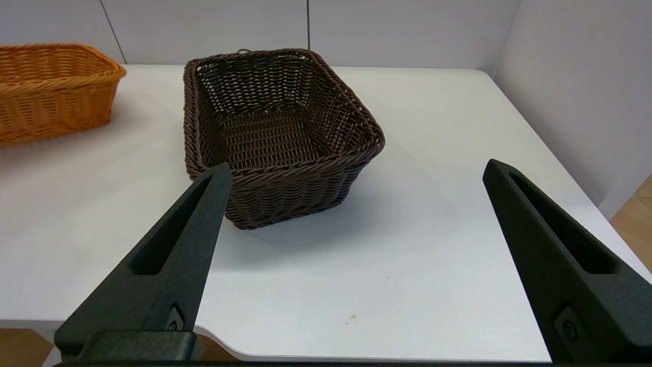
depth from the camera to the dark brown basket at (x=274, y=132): 505 mm
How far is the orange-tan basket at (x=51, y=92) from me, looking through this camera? 450 mm
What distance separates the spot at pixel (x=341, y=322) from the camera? 277 mm
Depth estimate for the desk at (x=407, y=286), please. 306 mm
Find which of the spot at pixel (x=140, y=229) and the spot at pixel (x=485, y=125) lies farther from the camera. The spot at pixel (x=485, y=125)
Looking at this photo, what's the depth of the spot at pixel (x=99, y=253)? 334 mm
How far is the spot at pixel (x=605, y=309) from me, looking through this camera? 66 mm
